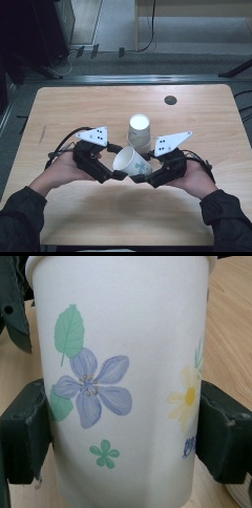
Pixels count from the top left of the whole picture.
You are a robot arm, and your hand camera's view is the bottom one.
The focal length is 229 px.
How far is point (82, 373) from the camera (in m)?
0.065
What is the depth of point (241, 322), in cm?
33.1
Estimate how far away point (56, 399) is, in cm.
7.3
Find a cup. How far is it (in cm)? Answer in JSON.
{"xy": [119, 335], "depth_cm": 5.9}
